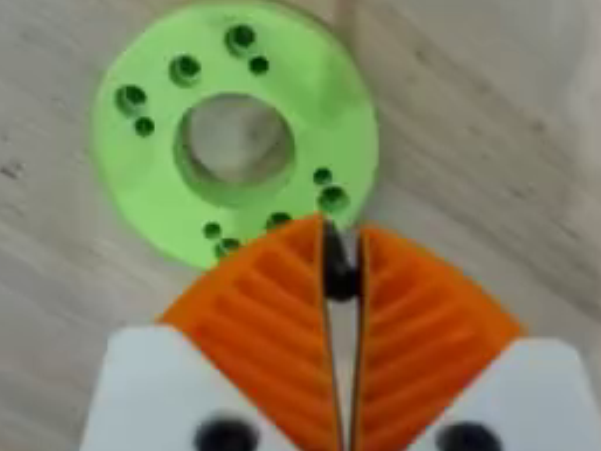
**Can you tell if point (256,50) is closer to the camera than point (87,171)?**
yep

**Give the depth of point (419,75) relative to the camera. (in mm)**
Around 270 mm.

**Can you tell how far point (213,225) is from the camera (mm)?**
Roughly 274 mm from the viewpoint.

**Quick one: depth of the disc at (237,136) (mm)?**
About 277 mm from the camera.

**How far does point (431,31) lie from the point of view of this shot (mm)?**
264 mm or so.

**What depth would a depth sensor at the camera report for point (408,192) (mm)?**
I'd estimate 288 mm.

